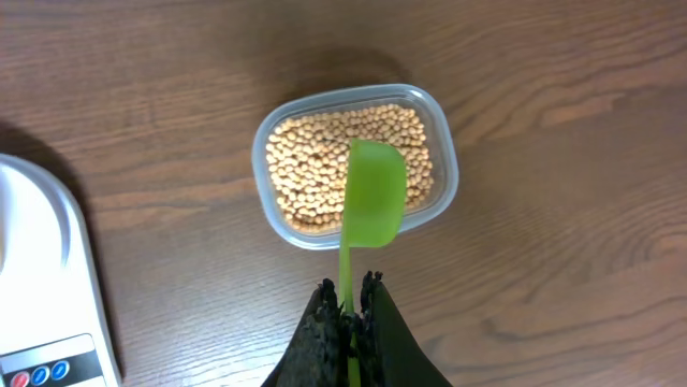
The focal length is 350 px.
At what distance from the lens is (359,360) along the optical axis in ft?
0.21

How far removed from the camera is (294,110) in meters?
0.27

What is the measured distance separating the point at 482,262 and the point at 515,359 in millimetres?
108

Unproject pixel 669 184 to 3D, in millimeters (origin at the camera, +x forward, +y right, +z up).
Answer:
(414, 395, 9)

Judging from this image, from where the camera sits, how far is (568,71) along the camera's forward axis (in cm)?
40.2

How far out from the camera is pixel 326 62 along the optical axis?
0.35 m

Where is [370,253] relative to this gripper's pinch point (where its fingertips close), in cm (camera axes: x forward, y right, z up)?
(25.0, 3.0, -2.6)

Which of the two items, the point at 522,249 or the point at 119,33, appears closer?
the point at 119,33

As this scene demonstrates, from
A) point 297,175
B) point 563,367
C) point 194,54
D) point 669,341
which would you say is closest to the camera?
point 297,175

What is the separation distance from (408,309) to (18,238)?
1.088 feet

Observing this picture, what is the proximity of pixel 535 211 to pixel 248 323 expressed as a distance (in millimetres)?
320

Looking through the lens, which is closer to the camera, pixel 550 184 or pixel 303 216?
pixel 303 216

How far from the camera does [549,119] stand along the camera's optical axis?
392 millimetres

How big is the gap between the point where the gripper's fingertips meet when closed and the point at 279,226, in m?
0.17

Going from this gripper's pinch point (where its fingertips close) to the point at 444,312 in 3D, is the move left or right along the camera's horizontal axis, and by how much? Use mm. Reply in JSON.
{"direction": "right", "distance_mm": 107}

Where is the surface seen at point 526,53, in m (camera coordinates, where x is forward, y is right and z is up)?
(0.394, 0.212, 0.157)

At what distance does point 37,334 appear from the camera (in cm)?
27.1

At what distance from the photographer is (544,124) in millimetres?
391

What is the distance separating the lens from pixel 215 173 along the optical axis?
32.5 centimetres

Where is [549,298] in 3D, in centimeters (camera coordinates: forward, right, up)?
(37.6, 22.7, -11.6)

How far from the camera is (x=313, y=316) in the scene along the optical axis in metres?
0.08

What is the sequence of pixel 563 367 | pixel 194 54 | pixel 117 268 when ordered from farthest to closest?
pixel 563 367 > pixel 194 54 > pixel 117 268

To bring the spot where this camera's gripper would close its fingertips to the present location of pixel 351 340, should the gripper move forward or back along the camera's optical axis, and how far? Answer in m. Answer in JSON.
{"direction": "back", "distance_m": 0.023}

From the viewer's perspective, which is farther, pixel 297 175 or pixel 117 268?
pixel 117 268

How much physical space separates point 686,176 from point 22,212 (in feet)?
2.23

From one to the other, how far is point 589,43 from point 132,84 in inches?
19.77

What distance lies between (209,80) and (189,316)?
0.22 metres
